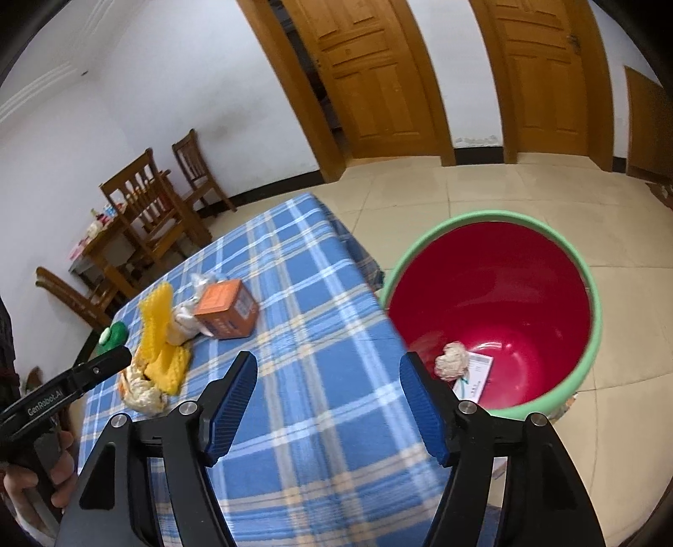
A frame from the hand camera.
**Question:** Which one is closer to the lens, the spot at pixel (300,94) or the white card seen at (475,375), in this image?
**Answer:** white card seen at (475,375)

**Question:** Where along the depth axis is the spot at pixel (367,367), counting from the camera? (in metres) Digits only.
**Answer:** 0.184

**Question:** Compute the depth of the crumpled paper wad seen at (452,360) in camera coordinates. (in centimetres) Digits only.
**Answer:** 37.6

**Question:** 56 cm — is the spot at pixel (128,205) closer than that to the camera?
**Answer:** no

